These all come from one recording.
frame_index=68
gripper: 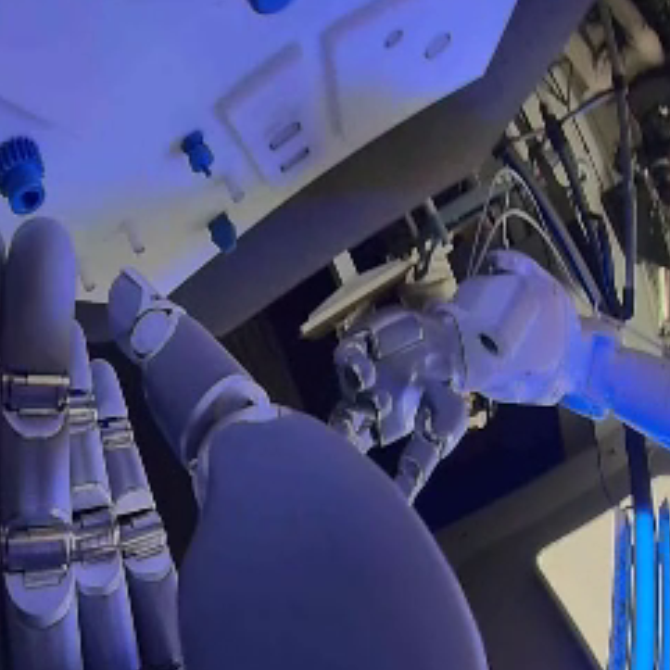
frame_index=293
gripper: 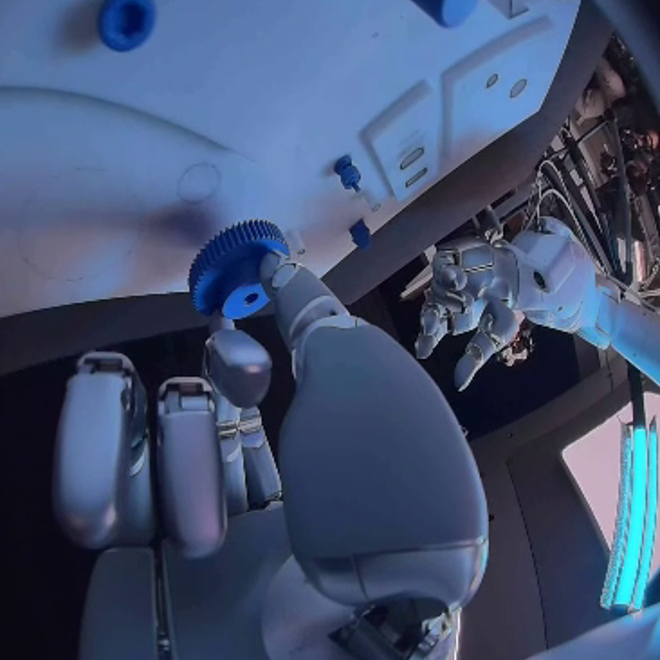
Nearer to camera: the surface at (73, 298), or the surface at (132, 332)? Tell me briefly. Looks like the surface at (73, 298).
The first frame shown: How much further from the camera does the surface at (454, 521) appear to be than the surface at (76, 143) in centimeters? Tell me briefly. 272.7 cm, approximately.
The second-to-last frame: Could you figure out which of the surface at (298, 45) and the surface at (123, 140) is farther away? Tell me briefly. The farther one is the surface at (298, 45).
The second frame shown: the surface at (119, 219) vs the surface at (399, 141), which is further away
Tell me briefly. The surface at (399, 141), I'd say.
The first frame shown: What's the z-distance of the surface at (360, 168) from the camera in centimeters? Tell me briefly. It's about 39.5 cm away.
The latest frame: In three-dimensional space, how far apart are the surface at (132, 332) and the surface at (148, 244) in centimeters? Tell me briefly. They're about 10.5 cm apart.
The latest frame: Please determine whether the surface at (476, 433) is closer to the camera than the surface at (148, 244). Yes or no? No.
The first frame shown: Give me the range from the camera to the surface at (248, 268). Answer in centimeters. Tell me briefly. Close to 47.2 cm.
